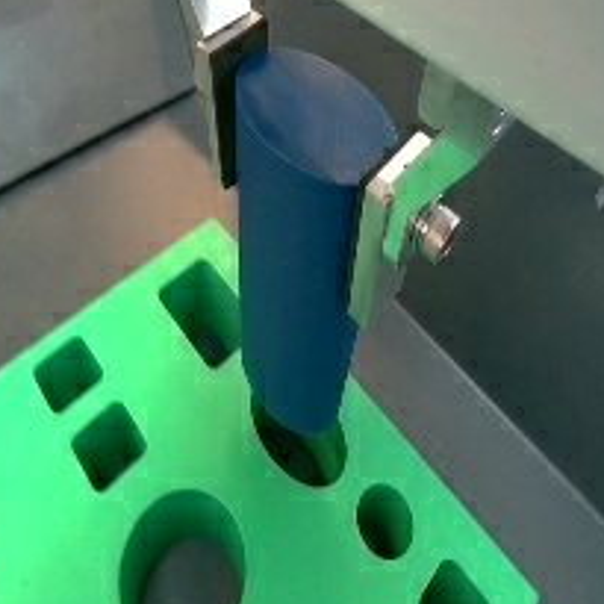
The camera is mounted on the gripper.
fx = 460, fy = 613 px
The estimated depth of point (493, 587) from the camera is 206 millimetres.
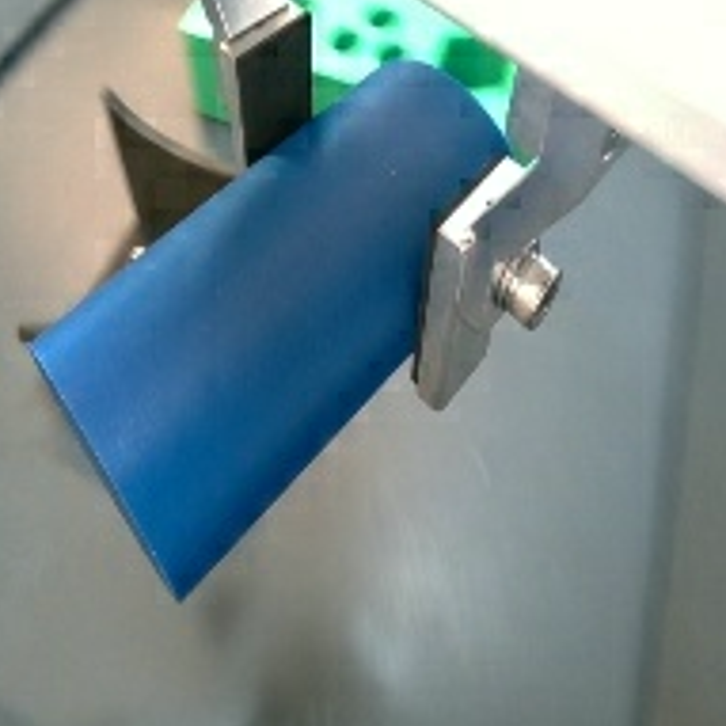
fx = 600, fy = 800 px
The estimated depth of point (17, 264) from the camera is 359 millimetres.
